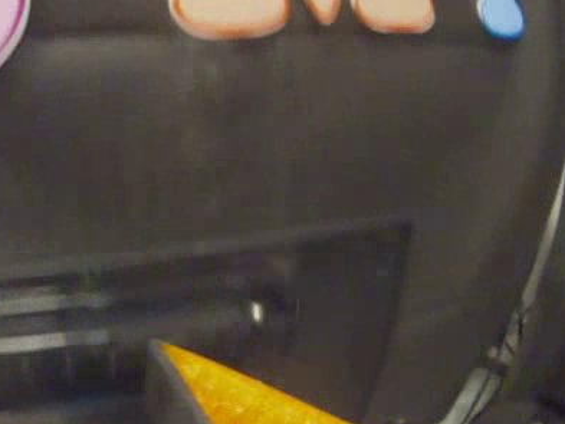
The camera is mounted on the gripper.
Input: What distance separates the surface at (406, 134) from the camera? Reply in plain English.
Output: Roughly 49.5 cm from the viewpoint.
Input: depth from camera for the surface at (296, 242)
Reply in plain English.
Output: It's 21.6 cm away.
Input: Give me the depth of the surface at (249, 283). Reply in plain English.
Output: I'd say 20.8 cm.
Input: I want to know how far the surface at (302, 410) is from the camera. Reply in plain English.
Output: It's 11.4 cm away.
Input: Less than 20 cm from the camera: is that where the surface at (237, 210) is?
Output: No.
